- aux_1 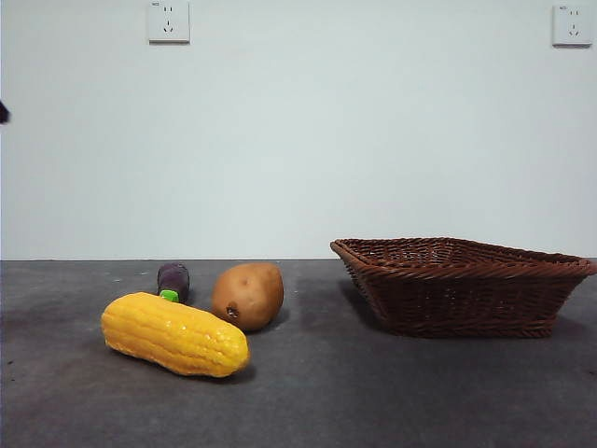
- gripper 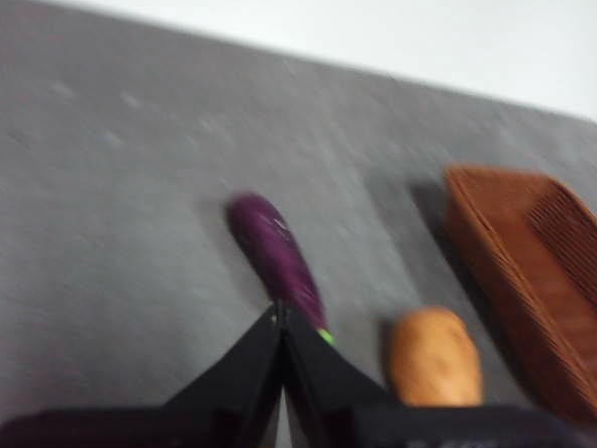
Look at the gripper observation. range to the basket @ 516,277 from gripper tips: 351 mm
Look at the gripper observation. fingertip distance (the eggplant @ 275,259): 231 mm
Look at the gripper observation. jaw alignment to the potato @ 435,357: 109 mm to the right / 128 mm down
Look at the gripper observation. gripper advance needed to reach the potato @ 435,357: 156 mm
